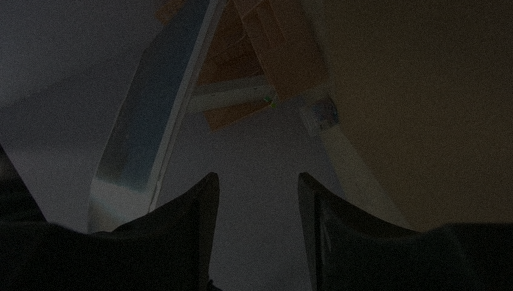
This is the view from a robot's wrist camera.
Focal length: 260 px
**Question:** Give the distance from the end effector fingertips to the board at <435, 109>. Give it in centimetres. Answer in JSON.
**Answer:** {"answer_cm": 14.4}

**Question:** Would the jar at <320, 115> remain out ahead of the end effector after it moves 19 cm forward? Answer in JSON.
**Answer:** {"answer": true}

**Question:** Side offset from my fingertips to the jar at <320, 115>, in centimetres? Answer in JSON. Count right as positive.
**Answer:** {"right_cm": 10.6}

